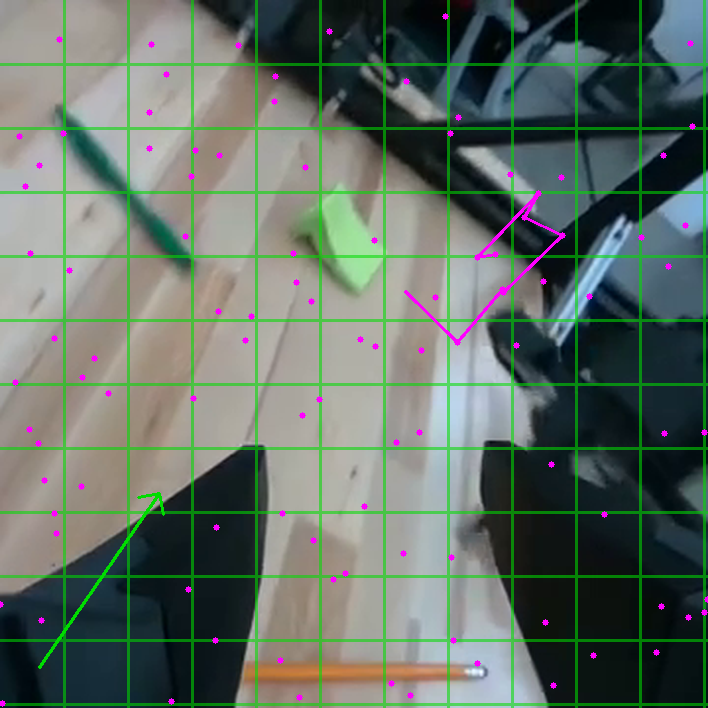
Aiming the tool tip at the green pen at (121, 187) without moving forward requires 14 cm to the left and 2 cm up.
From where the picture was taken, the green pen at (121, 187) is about 42 cm away.
